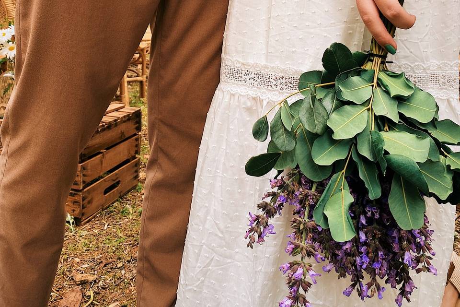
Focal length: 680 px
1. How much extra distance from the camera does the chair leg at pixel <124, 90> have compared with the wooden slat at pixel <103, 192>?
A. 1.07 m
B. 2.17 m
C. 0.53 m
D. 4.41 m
A
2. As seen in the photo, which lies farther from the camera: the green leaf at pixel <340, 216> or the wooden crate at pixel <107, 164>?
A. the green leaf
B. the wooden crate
B
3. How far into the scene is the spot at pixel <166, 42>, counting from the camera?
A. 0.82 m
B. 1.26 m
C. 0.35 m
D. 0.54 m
B
